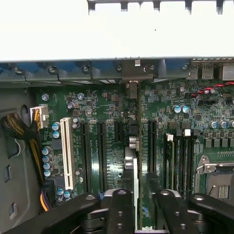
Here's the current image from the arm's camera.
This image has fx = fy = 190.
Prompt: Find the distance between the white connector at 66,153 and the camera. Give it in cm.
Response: Somewhere near 22.8 centimeters.

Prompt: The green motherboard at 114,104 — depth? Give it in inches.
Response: It's about 9.1 inches away.

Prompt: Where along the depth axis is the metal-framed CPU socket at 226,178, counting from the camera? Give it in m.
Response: Roughly 0.239 meters from the viewpoint.

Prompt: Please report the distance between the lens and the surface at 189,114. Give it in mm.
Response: Maybe 231 millimeters.

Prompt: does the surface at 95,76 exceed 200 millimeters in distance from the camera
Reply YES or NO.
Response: NO.

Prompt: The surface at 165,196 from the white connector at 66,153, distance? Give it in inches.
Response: Estimated: 5.9 inches.

